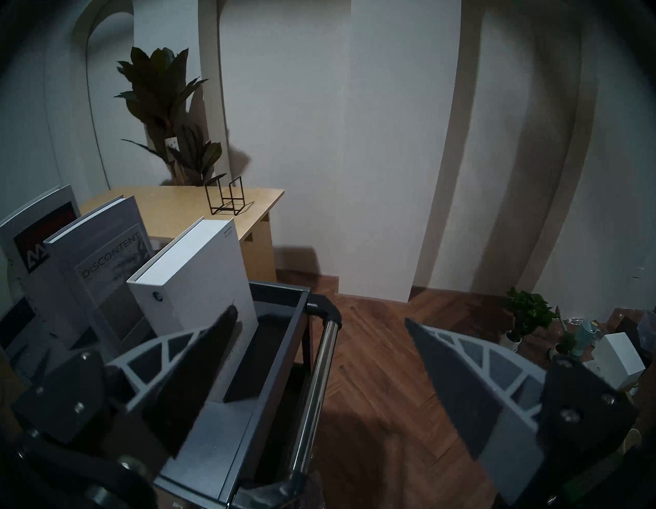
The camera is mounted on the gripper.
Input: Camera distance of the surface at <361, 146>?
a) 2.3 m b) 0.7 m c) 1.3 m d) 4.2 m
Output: c) 1.3 m
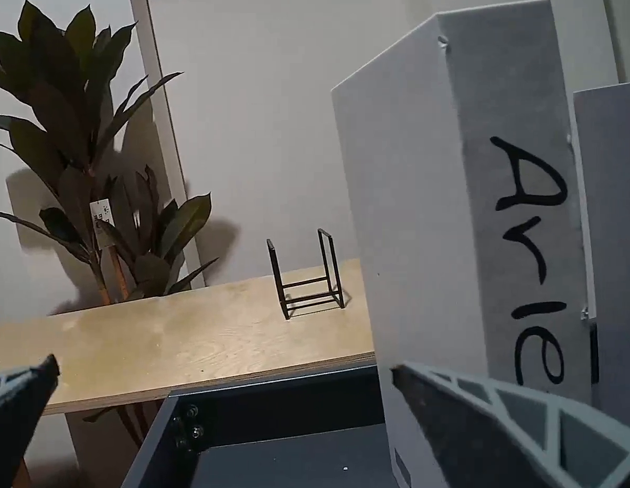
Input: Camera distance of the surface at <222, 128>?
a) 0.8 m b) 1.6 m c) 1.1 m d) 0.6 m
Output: b) 1.6 m
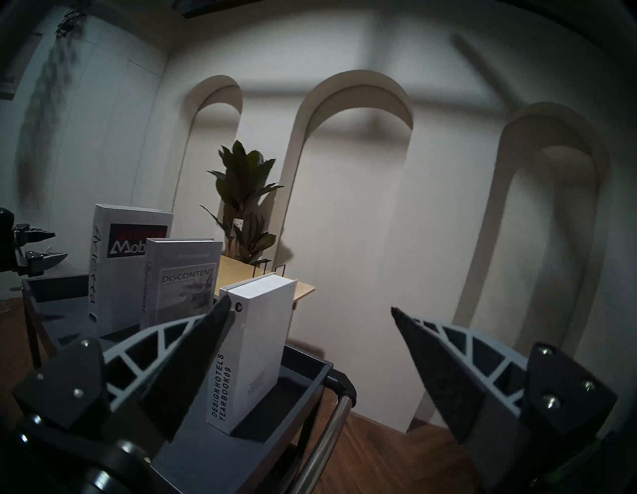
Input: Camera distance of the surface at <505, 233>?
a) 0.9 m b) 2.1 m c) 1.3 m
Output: c) 1.3 m
